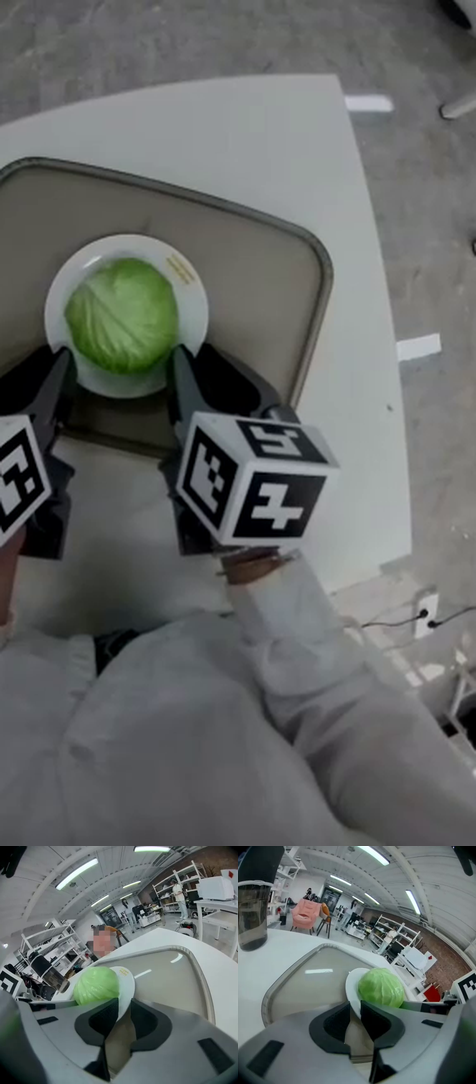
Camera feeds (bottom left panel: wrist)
how far away is point column 147, row 928 from the camera in this shot
A. 15.7 ft
B. 2.7 ft
C. 8.7 ft
D. 4.8 ft
Answer: C. 8.7 ft
how far away is point column 72, row 929 from the camera in this shot
A. 4.0 ft
B. 8.1 ft
Answer: B. 8.1 ft
how far away is point column 151, row 944 from the camera in this shot
A. 0.3 ft
B. 0.4 ft
C. 0.7 ft
D. 0.2 ft
Answer: C. 0.7 ft
how far away is point column 61, row 953 from the camera in this shot
A. 6.0 ft
B. 10.1 ft
Answer: A. 6.0 ft
how far away is point column 92, row 979 from the camera in this shot
A. 1.1 ft
B. 0.7 ft
C. 0.4 ft
Answer: C. 0.4 ft
how far away is point column 182, row 919 from the camera in this shot
A. 10.4 ft
B. 5.6 ft
Answer: B. 5.6 ft
what is distance of point column 60, row 950 to the camera
A. 6.1 ft
B. 3.5 ft
C. 10.4 ft
Answer: A. 6.1 ft
Between point column 72, row 929 and point column 182, row 919, how far is it?
A. 48.5 ft
B. 14.3 ft
C. 26.3 ft
D. 7.7 ft
Answer: B. 14.3 ft
